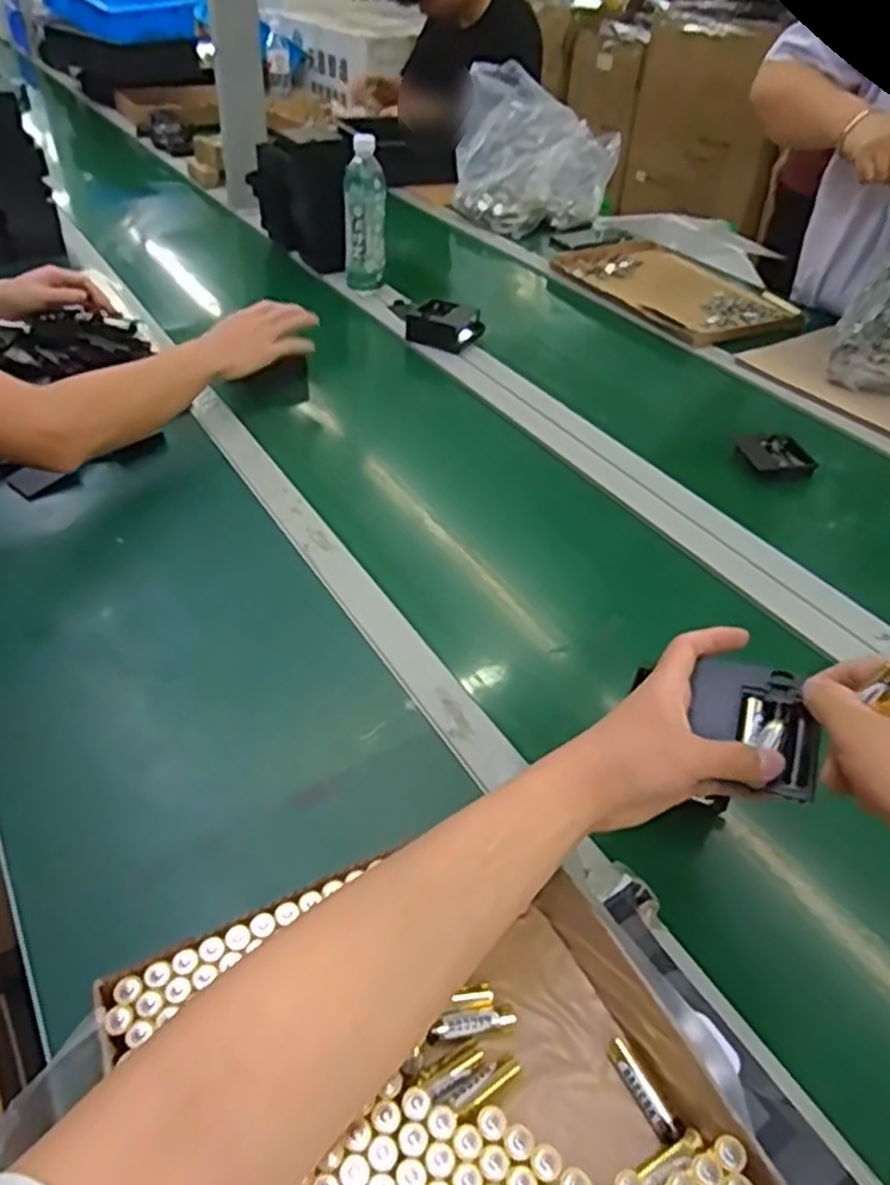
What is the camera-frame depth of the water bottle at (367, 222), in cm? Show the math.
Edges: (364, 133), (364, 291)
Actual size parallel to the image plane ≈ 25.4 cm
Apparent size = 291 - 133 = 158 px
Focal length ≈ 760 px
Depth = focal length × actual size / apparent size = 760 × 25.4 / 158 = 122.2 cm
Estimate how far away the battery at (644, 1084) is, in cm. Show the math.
Edges: (612, 1041), (675, 1141)
Actual size parallel to the image plane ≈ 6.2 cm
Apparent size = √((675 - 612)² + (1141 - 1041)²) = 118 px
Depth = focal length × actual size / apparent size = 760 × 6.2 / 118 = 39.9 cm
